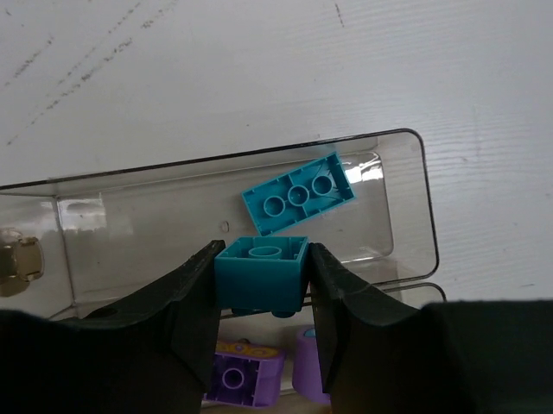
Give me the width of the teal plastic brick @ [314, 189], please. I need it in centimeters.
About 3.1 cm.
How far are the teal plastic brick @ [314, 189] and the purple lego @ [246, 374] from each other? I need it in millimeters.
About 120 mm.
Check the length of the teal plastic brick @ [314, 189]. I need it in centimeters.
About 6.2 cm.
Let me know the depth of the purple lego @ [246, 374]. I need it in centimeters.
About 20.5 cm.
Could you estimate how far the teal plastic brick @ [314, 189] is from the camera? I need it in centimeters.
About 20.5 cm.
